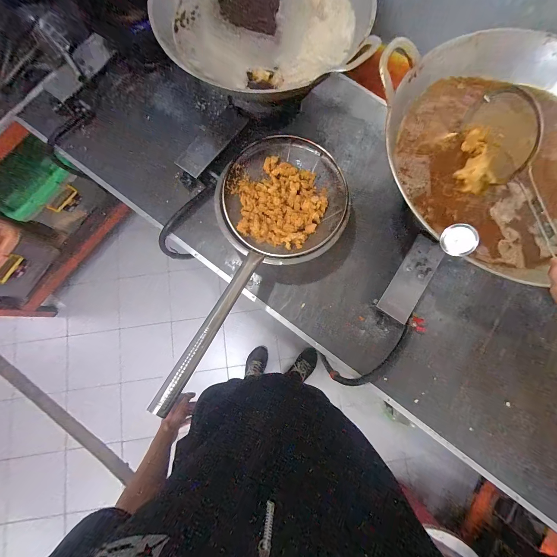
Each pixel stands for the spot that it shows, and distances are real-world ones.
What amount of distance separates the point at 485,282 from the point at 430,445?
1.121 m

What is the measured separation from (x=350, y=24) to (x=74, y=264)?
174.6 centimetres

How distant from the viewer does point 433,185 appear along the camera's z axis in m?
0.520

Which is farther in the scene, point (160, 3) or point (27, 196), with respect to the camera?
point (27, 196)

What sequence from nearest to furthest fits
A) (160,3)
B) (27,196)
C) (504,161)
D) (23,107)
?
(504,161), (160,3), (23,107), (27,196)

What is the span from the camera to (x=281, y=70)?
0.577 metres

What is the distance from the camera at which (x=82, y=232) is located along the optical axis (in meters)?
1.443

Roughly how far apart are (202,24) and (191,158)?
298 mm

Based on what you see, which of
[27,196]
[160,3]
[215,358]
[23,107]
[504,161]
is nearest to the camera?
[504,161]

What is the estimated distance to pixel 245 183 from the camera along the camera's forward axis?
665mm

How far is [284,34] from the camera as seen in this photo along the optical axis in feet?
1.949

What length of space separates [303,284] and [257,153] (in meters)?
0.370

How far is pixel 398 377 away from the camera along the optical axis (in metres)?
0.667

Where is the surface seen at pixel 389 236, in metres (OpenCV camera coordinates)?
(0.313, -0.119, 0.705)

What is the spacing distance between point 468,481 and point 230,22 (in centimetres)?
205.7

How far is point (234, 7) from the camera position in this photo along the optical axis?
606 millimetres

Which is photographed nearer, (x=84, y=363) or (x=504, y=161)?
(x=504, y=161)

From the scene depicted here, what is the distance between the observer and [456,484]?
1.286 meters

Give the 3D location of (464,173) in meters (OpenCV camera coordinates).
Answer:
(0.388, -0.219, 0.516)

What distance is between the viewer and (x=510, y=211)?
0.514 m

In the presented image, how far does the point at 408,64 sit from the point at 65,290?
1.950 m

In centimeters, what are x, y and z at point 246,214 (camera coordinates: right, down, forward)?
(-8.2, -16.5, 65.1)

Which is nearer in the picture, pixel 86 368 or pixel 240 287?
pixel 240 287
